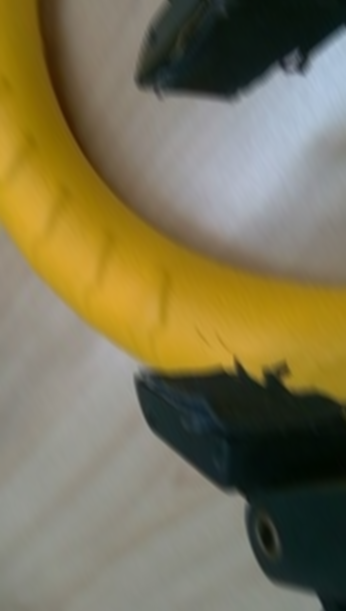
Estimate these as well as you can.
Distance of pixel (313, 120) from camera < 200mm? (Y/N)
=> Y
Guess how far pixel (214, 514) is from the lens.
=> Roughly 201mm from the viewpoint.
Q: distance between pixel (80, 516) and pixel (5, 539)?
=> Estimated: 63mm.
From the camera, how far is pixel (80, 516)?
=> I'd say 236mm.
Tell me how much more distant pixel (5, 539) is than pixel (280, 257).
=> Around 100mm, I think.
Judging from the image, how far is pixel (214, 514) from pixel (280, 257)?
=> Around 108mm.
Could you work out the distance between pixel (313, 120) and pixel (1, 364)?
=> It comes to 183mm.
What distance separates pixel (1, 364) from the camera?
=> Somewhere near 242mm.
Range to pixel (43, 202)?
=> 159mm from the camera.
